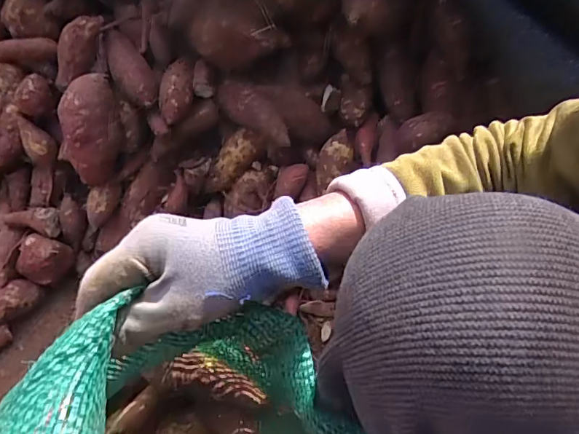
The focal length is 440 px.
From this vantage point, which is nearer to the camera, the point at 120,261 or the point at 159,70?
the point at 120,261

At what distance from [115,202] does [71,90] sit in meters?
0.152

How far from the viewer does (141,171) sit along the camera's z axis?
24.01 inches

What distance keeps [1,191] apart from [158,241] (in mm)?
495

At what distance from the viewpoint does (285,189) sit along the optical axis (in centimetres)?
58.1

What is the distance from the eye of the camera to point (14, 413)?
0.685 feet

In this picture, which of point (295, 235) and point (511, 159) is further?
point (511, 159)

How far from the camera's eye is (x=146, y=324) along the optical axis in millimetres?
255

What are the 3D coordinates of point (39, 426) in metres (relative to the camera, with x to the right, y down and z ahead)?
(-0.116, 0.097, 0.203)

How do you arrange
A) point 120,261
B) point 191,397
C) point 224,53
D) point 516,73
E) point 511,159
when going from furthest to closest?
point 224,53, point 516,73, point 191,397, point 511,159, point 120,261

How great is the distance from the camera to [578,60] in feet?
1.365

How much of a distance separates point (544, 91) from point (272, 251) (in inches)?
13.67

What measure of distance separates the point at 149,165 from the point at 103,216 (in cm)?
9.3

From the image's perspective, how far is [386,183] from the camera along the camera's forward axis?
31.7cm

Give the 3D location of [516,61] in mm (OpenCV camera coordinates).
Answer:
(229, -157, 442)

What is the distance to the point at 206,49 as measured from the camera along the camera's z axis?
554 millimetres

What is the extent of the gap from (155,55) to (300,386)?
0.481 metres

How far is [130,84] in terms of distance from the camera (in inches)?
21.84

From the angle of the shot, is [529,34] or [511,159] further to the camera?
[529,34]

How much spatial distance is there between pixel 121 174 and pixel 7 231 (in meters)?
0.174

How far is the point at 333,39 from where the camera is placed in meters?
0.574

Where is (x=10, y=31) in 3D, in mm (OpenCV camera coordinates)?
(-374, -248, 587)

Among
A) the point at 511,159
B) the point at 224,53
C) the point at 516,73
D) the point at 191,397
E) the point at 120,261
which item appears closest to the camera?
the point at 120,261
